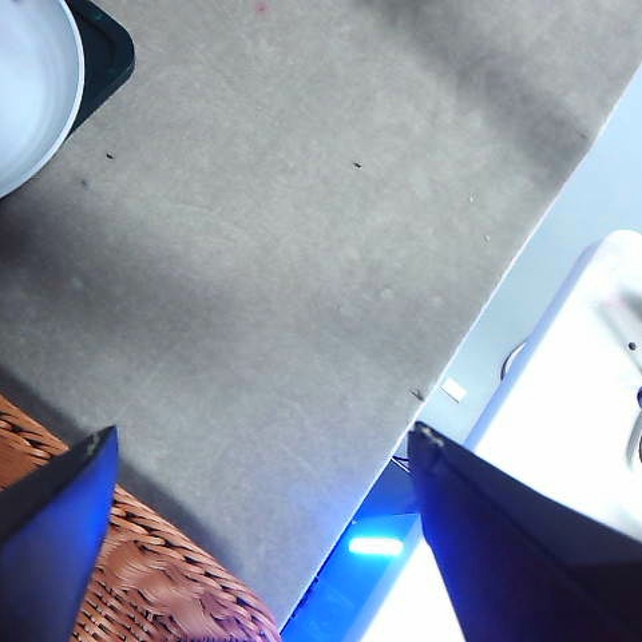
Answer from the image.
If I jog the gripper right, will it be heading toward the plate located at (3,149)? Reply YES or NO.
NO.
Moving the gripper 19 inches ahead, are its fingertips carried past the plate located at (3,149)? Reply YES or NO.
YES.
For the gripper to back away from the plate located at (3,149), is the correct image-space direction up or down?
down
